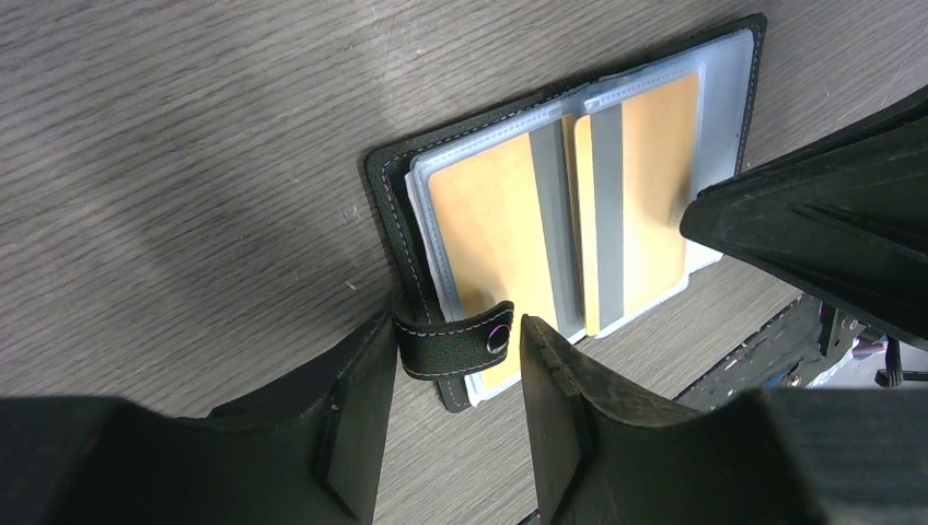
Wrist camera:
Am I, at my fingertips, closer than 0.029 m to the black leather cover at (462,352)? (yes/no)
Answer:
Yes
